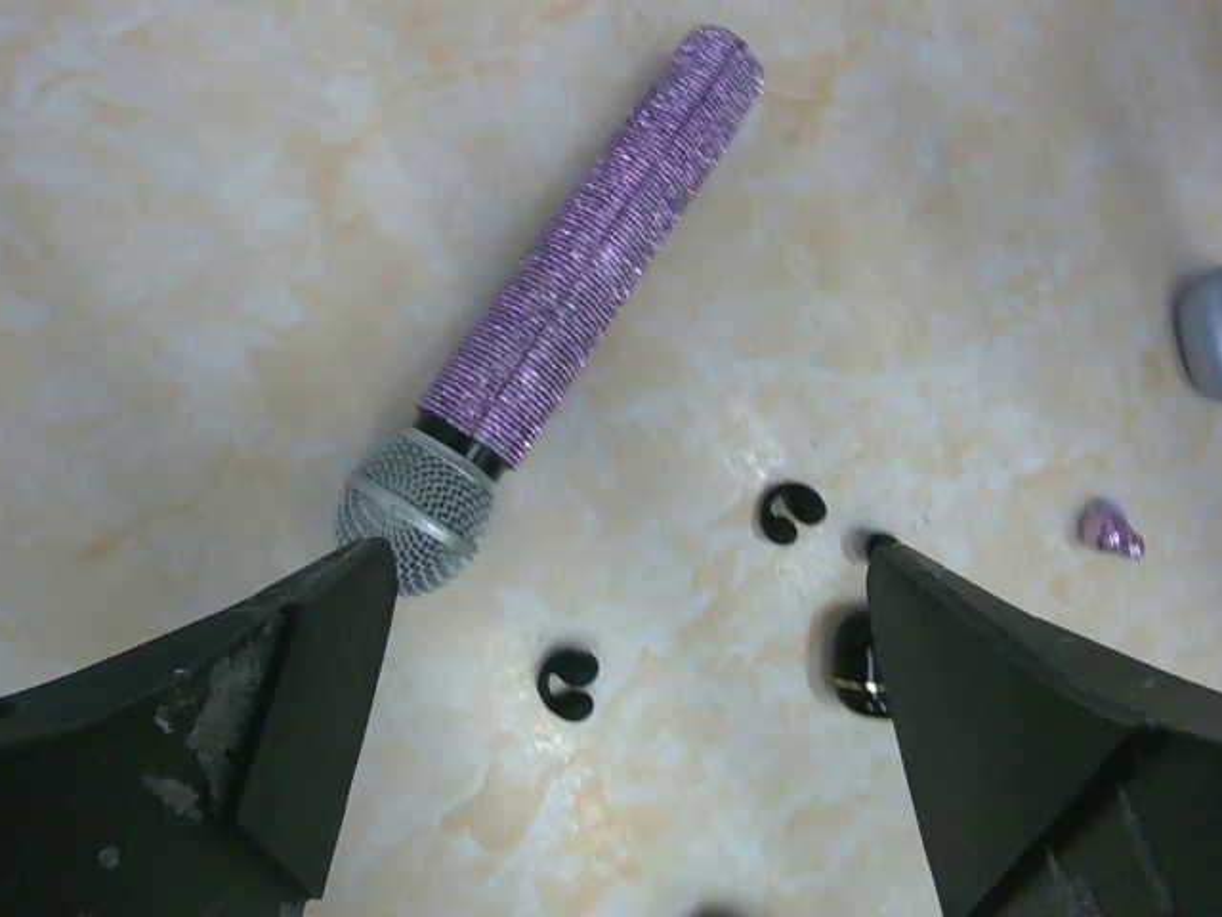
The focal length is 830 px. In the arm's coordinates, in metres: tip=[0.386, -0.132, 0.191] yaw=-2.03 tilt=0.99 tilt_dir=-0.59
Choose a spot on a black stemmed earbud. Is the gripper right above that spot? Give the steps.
Black stemmed earbud: pixel (568, 663)
Going straight down, the gripper lands at: (535, 554)
Offset right in the image: about 0.013 m
Offset up in the image: about -0.040 m
Image right, in the arm's axes = (cos(yaw), sin(yaw)) = (cos(-2.03), sin(-2.03)) = (-0.443, -0.896)
Image up, in the arm's axes = (-sin(yaw), cos(yaw)) = (0.896, -0.443)
Move = offset right * image right + offset up * image up = 0.013 * (-0.443, -0.896) + (-0.040) * (0.896, -0.443) = (-0.042, 0.006) m
Goal = tip + move = (0.386, -0.132) + (-0.042, 0.006) = (0.344, -0.126) m
Length of the move = sqrt((-0.042)^2 + 0.006^2) = 0.042 m
Lined up (within 0.02 m)? 0.042 >= 0.02, so no
